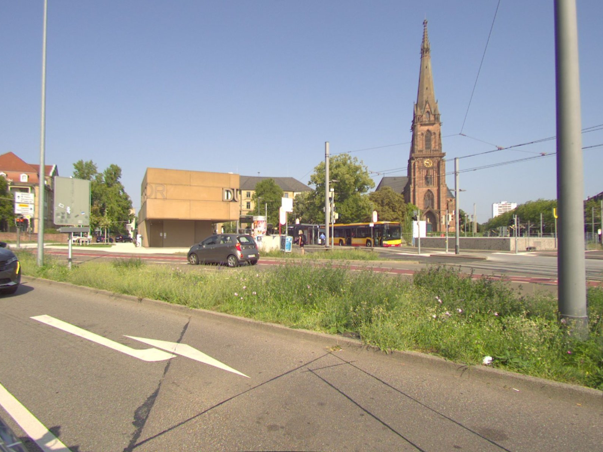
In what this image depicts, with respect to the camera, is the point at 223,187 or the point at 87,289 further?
the point at 223,187

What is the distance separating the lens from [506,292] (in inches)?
233

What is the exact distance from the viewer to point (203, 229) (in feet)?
135

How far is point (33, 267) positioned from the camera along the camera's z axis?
13.6m

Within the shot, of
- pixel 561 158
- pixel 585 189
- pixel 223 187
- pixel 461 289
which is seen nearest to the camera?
pixel 585 189

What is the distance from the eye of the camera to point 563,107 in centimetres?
504

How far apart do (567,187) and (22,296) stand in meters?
10.6

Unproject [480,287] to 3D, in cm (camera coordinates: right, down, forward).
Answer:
(315, 105, 684)

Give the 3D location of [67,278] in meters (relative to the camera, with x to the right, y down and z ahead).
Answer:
(-6.87, 1.49, 10.66)

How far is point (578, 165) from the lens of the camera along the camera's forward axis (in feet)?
16.1

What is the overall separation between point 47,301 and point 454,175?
27706 mm

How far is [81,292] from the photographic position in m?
8.79

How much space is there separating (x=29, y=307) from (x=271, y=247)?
16498mm

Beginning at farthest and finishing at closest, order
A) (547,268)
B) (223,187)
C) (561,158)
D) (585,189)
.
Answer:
(223,187) → (547,268) → (561,158) → (585,189)

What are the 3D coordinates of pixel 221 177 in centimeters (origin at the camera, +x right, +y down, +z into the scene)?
(-826, -479, 3808)

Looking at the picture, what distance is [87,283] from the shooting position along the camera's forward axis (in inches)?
354

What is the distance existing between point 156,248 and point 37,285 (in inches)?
1151

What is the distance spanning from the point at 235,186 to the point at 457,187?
21.0m

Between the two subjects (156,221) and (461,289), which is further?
(156,221)

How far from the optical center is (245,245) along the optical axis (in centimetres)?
1619

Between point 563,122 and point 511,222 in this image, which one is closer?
point 563,122

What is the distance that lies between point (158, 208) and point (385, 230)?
914 inches

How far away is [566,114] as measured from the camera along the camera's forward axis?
4932 millimetres
